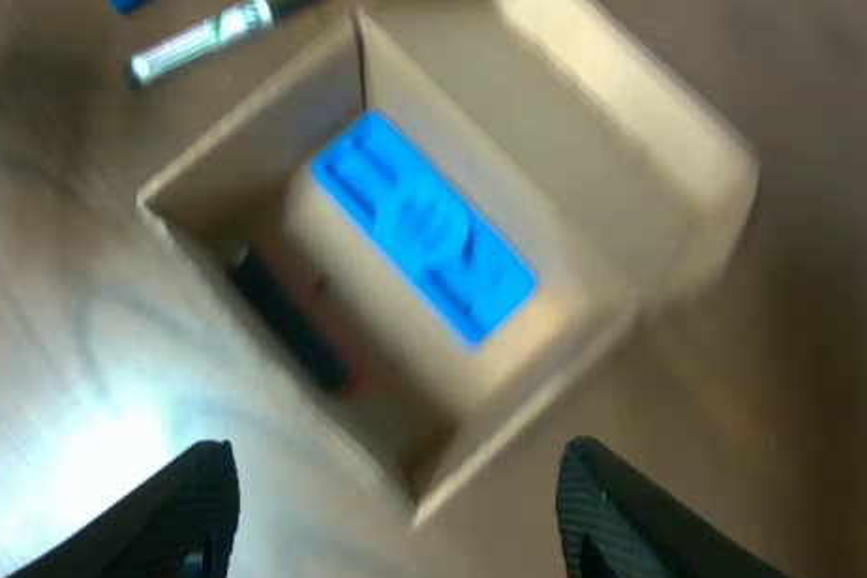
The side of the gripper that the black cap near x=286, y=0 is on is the left.
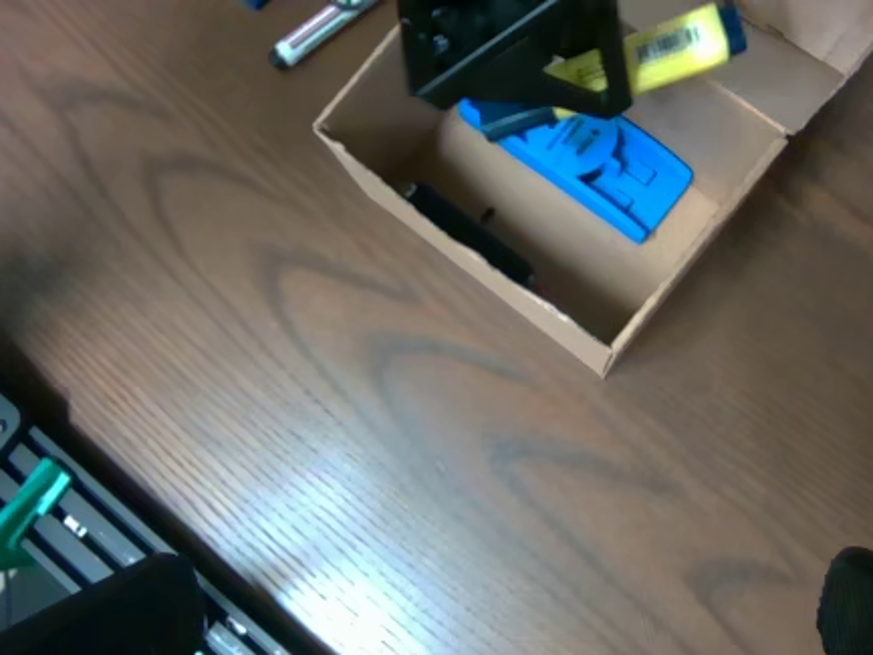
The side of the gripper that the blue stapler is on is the right.
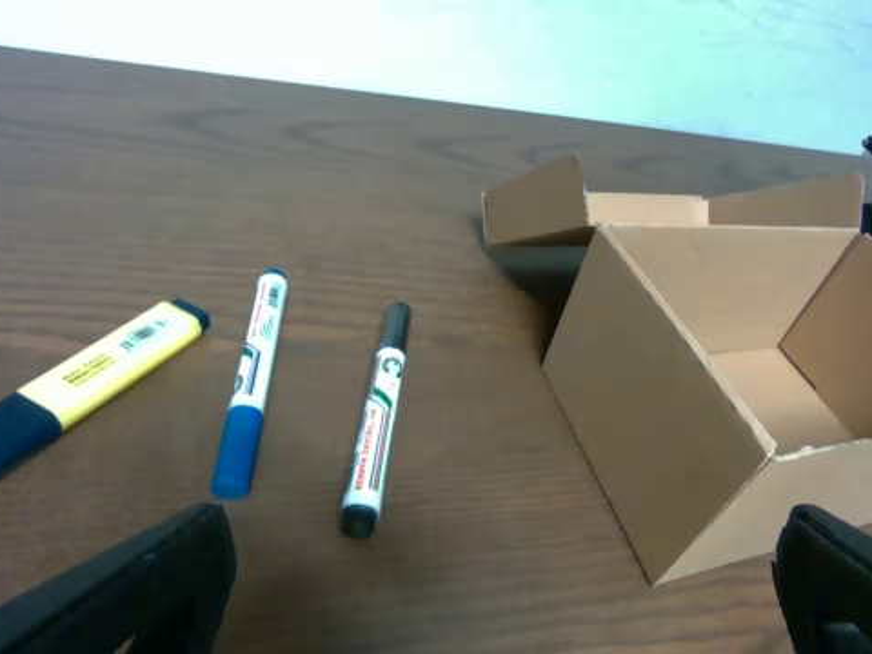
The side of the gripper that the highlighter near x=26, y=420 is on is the left.
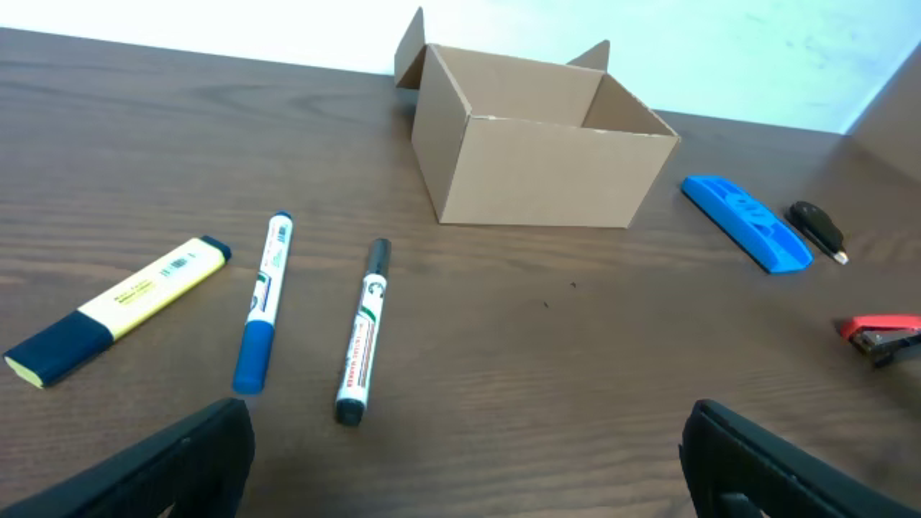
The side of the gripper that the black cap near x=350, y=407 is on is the left.
